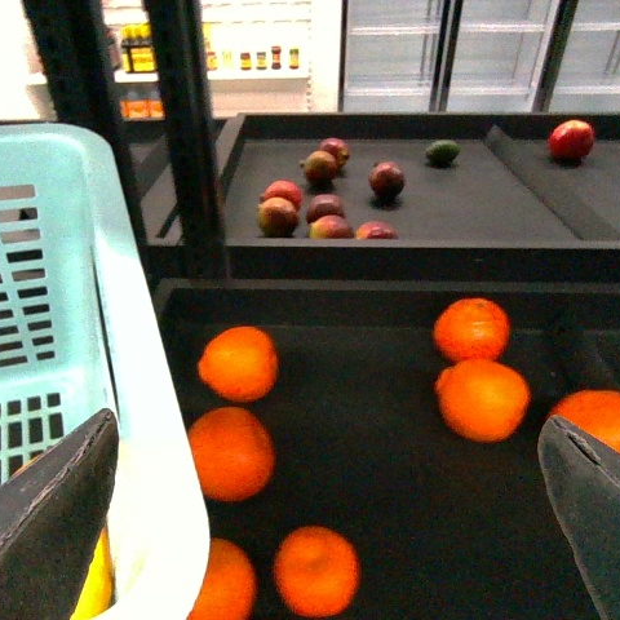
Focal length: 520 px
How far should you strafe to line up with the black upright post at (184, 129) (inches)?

left: 3.5

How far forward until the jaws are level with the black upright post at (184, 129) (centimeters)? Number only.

34.2

